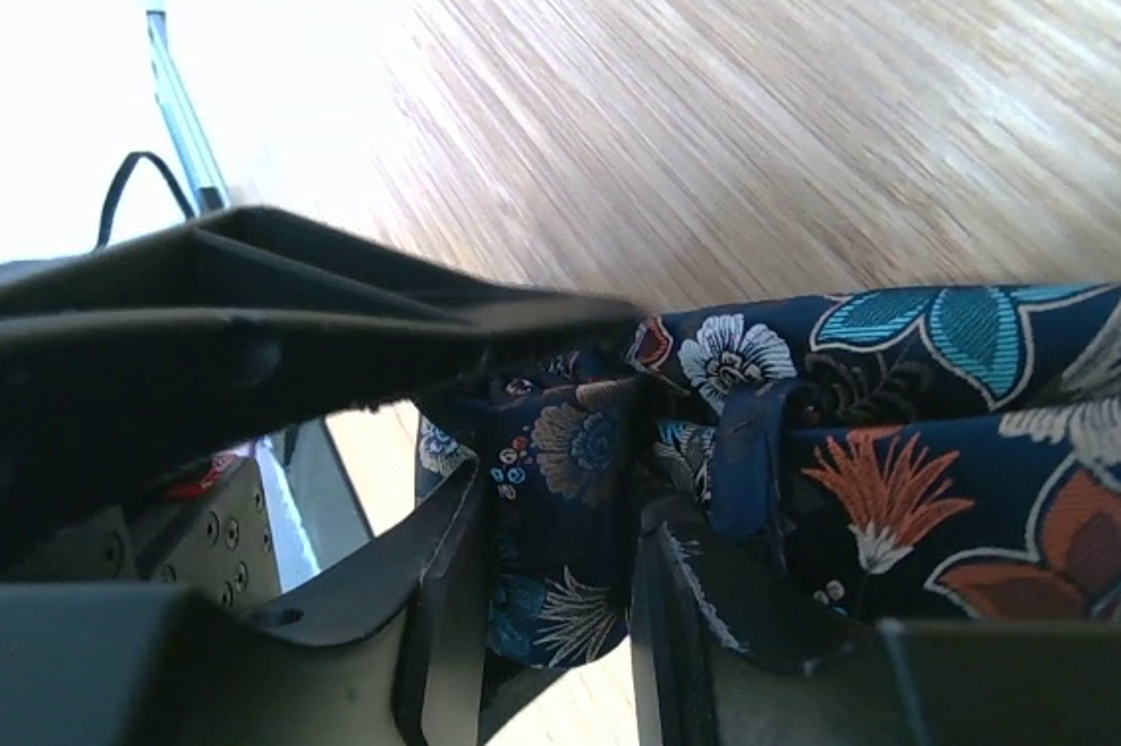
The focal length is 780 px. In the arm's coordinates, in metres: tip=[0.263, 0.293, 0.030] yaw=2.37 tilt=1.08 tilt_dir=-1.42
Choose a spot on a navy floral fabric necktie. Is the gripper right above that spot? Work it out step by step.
Navy floral fabric necktie: pixel (912, 450)
Where the gripper would land: (560, 479)
Gap right in the image ≈ 0.069 m
Gap up in the image ≈ 0.029 m
Image right, in the arm's axes = (cos(yaw), sin(yaw)) = (cos(2.37), sin(2.37)) = (-0.717, 0.697)
Image up, in the arm's axes = (-sin(yaw), cos(yaw)) = (-0.697, -0.717)
Move = gap right × image right + gap up × image up = 0.069 × (-0.717, 0.697) + 0.029 × (-0.697, -0.717) = (-0.070, 0.027) m
New position = tip + move = (0.263, 0.293) + (-0.070, 0.027) = (0.193, 0.320) m
Distance to move = √((-0.070)² + 0.027²) = 0.075 m
Lined up (within 0.02 m)? 0.075 ≥ 0.02, so no
